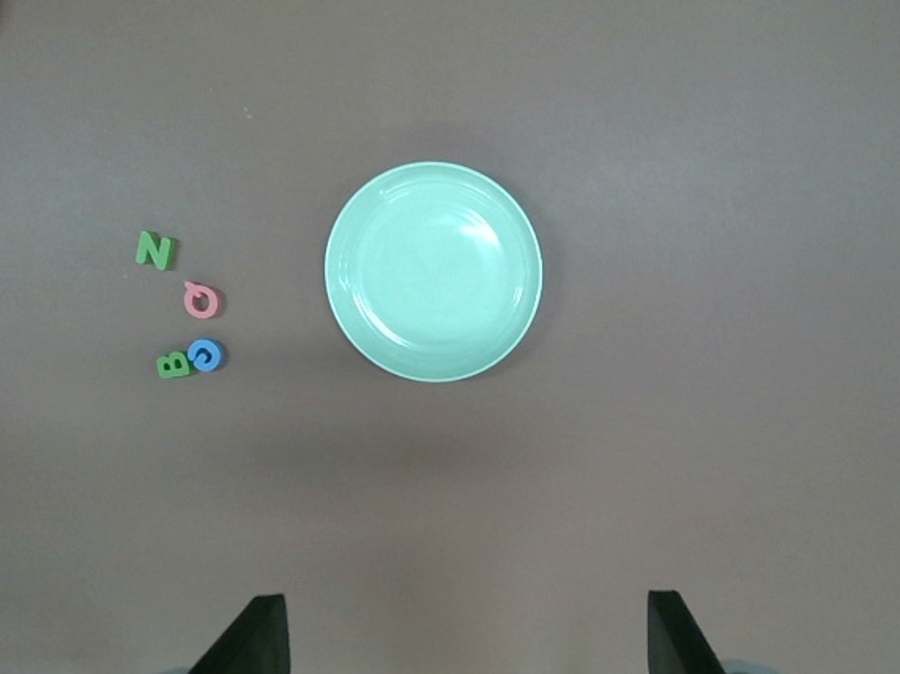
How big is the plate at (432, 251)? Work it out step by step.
True size ≈ 19.8 cm
Edges: (433, 162), (433, 381)
Size in the image = 381 - 162 = 219 px
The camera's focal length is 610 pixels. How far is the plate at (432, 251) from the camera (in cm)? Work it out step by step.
Depth = focal length * true size / size in the image = 610 * 19.8 / 219 = 55.2 cm
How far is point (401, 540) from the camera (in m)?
0.636
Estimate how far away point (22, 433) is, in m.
0.624
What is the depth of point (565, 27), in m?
0.535
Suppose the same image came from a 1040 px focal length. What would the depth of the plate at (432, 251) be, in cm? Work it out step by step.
Depth = focal length * true size / size in the image = 1040 * 19.8 / 219 = 94.0 cm
